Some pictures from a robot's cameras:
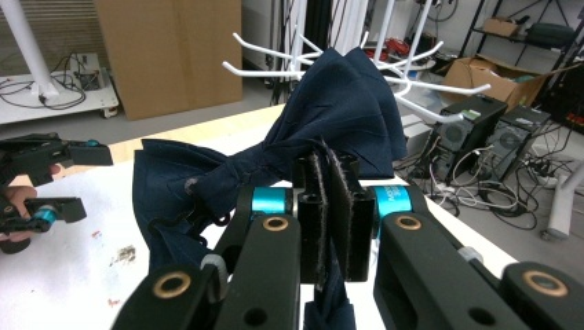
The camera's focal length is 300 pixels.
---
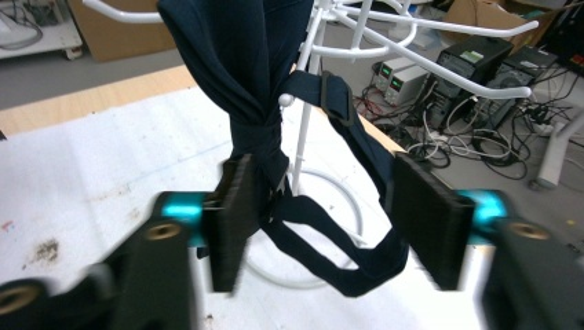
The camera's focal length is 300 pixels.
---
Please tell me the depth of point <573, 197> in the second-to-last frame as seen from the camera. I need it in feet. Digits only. 4.7
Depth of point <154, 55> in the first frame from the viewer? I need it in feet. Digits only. 5.5
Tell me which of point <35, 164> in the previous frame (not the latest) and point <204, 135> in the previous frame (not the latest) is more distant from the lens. point <204, 135> in the previous frame (not the latest)
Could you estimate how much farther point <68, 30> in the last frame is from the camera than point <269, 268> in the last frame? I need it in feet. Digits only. 4.4
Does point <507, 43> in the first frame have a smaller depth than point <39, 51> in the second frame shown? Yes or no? No.
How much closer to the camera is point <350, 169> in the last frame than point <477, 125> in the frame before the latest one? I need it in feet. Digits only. 3.3
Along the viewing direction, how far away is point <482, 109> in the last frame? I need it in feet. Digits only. 4.6
